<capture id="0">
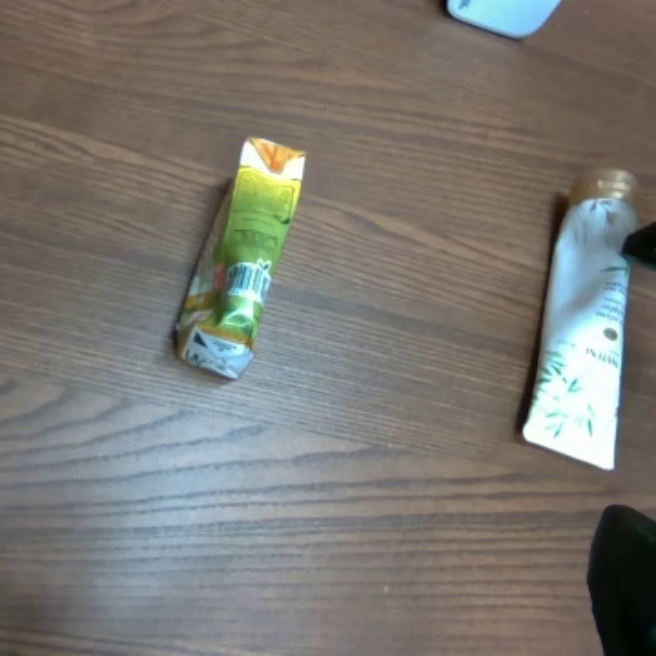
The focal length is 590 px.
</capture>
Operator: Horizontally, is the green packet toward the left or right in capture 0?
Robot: left
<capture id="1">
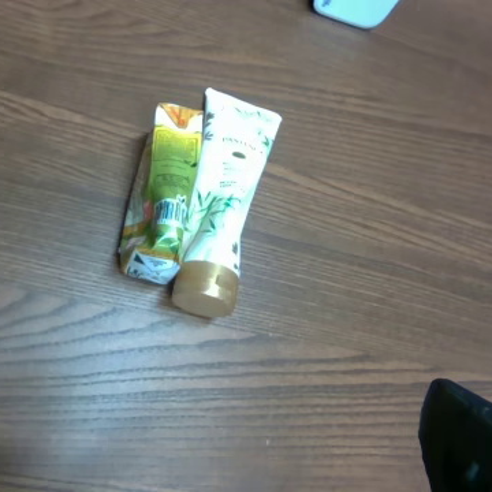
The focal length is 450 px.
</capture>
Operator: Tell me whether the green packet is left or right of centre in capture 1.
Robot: left
